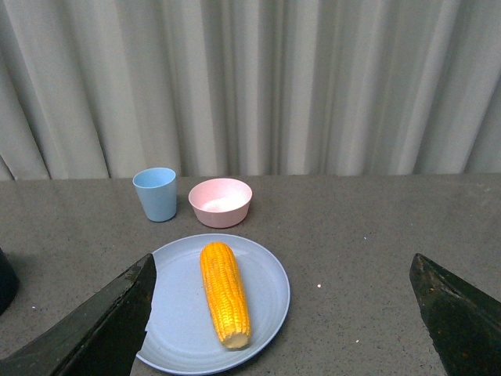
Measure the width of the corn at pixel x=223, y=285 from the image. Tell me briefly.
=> The corn at pixel x=223, y=285 is roughly 4.6 centimetres across.
